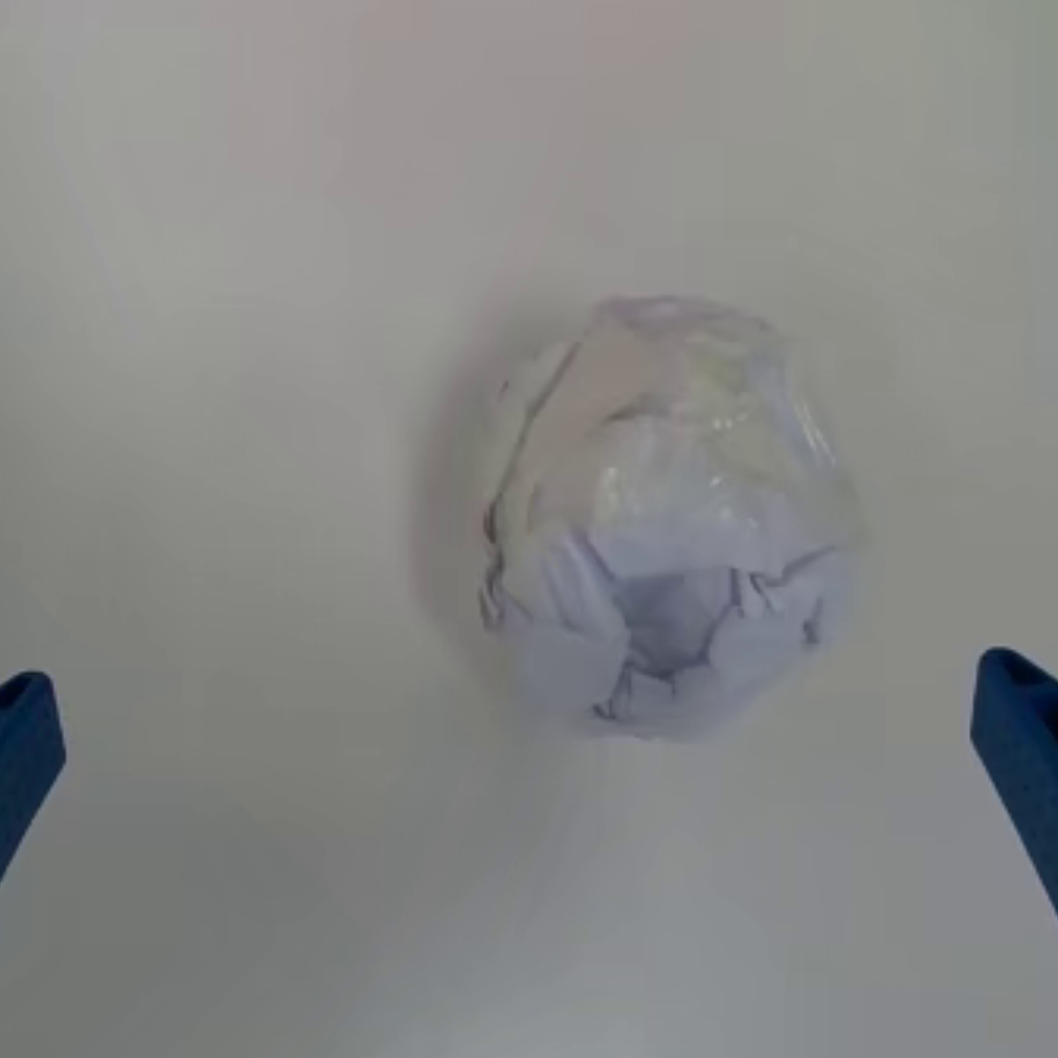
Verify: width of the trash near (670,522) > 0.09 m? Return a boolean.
False
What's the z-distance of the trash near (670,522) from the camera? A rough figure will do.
About 0.20 m.
